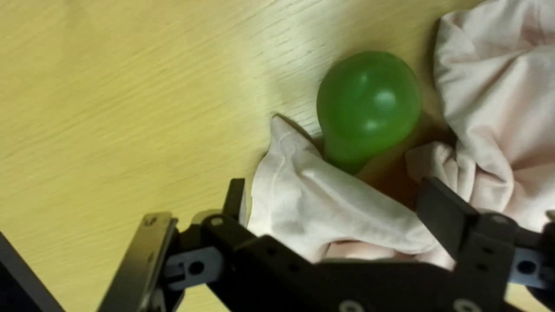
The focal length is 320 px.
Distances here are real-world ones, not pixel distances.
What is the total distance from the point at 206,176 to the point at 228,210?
18.1 centimetres

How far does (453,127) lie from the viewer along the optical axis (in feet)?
0.70

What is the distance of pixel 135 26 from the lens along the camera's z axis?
25.8cm

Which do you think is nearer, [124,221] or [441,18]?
[441,18]

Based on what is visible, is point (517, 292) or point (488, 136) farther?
point (517, 292)

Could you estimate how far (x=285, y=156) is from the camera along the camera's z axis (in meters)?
0.27

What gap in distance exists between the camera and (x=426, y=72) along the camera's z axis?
0.23 metres

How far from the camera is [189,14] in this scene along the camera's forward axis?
24.7 centimetres

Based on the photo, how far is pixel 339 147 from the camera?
0.23 meters

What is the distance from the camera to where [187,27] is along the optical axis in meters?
0.25

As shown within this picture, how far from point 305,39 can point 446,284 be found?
0.670ft

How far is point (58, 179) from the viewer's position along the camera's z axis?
32.9cm

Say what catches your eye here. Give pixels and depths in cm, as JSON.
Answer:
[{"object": "wooden table", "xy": [130, 108], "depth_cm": 28.6}, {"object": "pear", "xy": [369, 104], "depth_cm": 18.9}, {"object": "light pink shirt", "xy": [303, 195], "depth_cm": 24.8}]

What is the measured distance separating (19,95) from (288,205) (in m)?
0.27

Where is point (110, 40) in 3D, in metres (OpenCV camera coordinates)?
(-0.139, -0.097, 0.265)

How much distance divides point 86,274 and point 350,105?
0.36 metres

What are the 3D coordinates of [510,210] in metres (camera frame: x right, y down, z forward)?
(0.145, 0.034, 0.199)

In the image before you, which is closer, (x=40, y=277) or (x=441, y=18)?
(x=441, y=18)
